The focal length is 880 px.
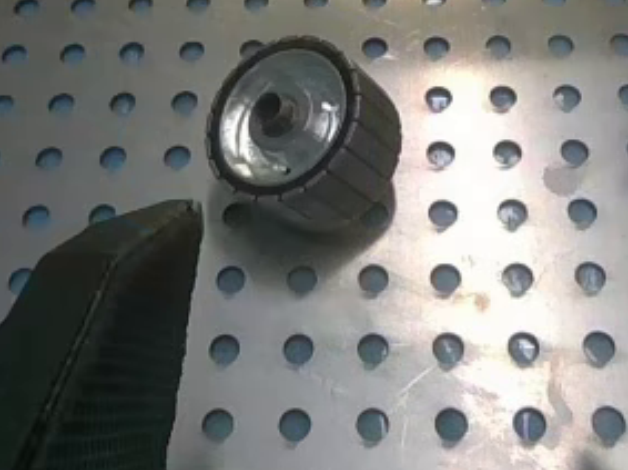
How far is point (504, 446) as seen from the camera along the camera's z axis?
173mm

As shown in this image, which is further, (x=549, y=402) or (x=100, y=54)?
(x=100, y=54)

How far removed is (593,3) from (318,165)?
95 millimetres

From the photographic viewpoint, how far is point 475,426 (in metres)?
0.17

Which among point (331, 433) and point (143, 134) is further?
point (143, 134)

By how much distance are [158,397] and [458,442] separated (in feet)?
0.33

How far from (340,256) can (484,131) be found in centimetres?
4.6

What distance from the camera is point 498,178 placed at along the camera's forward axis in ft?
0.65

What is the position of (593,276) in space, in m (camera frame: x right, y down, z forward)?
(0.060, 0.009, 0.186)

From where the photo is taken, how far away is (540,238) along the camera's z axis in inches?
7.52

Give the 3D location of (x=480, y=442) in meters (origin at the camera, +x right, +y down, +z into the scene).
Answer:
(0.033, 0.041, 0.174)

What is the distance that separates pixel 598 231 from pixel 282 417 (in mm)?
79

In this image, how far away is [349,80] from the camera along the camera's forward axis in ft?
0.59

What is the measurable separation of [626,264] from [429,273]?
42 mm

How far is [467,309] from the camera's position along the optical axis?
18.6 centimetres

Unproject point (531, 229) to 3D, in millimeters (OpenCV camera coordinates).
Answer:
(48, -1, 192)

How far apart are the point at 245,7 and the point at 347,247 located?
76 millimetres

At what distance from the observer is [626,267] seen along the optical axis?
186 millimetres

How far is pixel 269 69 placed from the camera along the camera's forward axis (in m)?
0.19

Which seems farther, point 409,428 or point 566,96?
point 566,96

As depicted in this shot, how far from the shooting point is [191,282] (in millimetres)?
103
